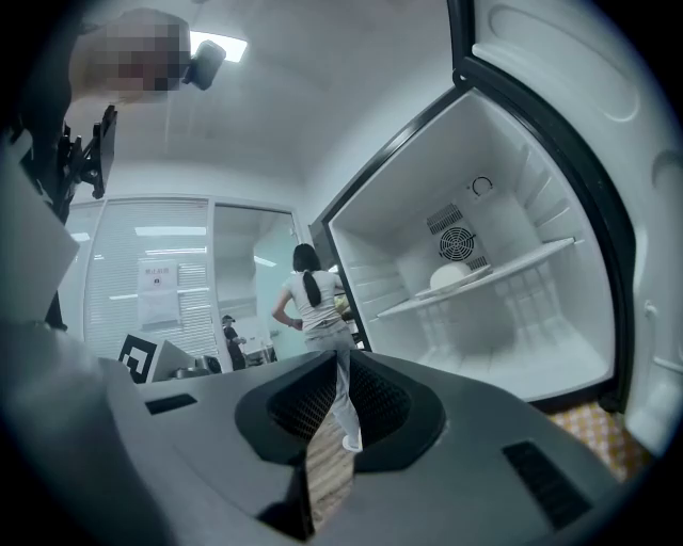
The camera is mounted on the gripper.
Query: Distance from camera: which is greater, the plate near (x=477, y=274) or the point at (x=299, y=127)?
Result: the point at (x=299, y=127)
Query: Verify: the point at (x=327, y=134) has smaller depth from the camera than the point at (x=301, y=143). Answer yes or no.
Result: yes
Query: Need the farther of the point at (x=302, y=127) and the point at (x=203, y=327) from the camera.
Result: the point at (x=302, y=127)
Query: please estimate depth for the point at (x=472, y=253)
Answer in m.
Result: 0.31 m
